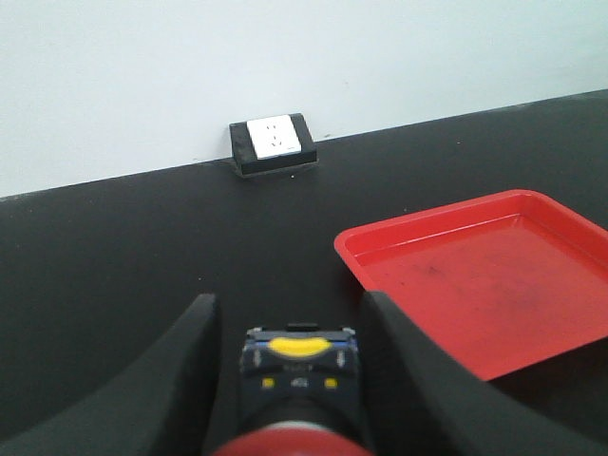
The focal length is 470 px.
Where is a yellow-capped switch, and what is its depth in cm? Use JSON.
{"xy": [307, 347], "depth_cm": 11.1}
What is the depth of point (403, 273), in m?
0.597
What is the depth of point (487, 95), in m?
1.073
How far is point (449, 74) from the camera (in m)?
1.015
